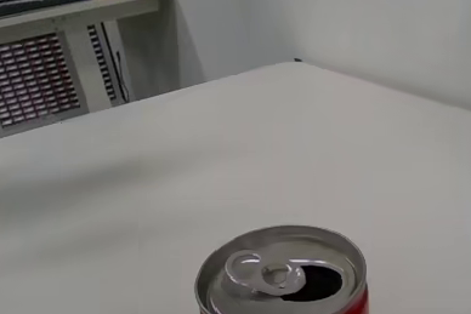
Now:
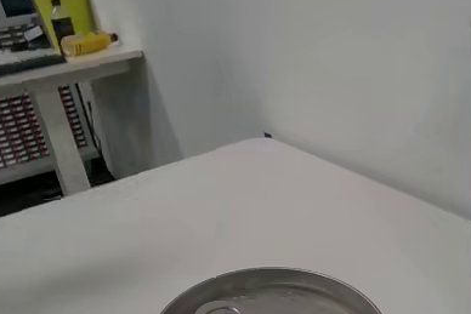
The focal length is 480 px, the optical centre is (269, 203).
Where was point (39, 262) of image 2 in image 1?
[67, 162]
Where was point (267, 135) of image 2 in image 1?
[297, 60]
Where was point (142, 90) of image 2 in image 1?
[171, 30]
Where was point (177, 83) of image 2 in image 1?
[206, 17]
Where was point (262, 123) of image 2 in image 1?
[293, 49]
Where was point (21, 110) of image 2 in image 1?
[51, 61]
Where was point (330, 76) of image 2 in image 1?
out of view
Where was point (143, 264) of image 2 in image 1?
[170, 162]
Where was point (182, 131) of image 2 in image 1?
[210, 69]
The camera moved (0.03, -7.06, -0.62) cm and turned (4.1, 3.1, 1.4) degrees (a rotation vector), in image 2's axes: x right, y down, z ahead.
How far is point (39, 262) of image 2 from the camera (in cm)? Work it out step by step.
Match in image 1: (67, 162)
Lens distortion: small
Corrected for the turn = (67, 162) rotated by (-4.1, -3.1, -1.4) degrees = (36, 201)
Parallax in y = 201 − 262 = -61 px
Pixels from centre = 201 − 203 = -2 px
Depth = (focal length × move down − pixels from centre × move ahead) / parallax = (480 × (-7.06) − (-2) × (-0.62)) / (-61) = (-3388.8 − 1.24) / (-61) = -3390.04 / (-61) = 55.6 cm
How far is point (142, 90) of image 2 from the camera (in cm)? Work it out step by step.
Match in image 1: (171, 30)
Lens distortion: small
Corrected for the turn = (171, 30) rotated by (-4.1, -3.1, -1.4) degrees = (142, 69)
Parallax in y = 69 − 90 = -21 px
Pixels from centre = 69 − 203 = -134 px
Depth = (focal length × move down − pixels from centre × move ahead) / parallax = (480 × (-7.06) − (-134) × (-0.62)) / (-21) = (-3388.8 − 83.08) / (-21) = -3471.88 / (-21) = 165.3 cm
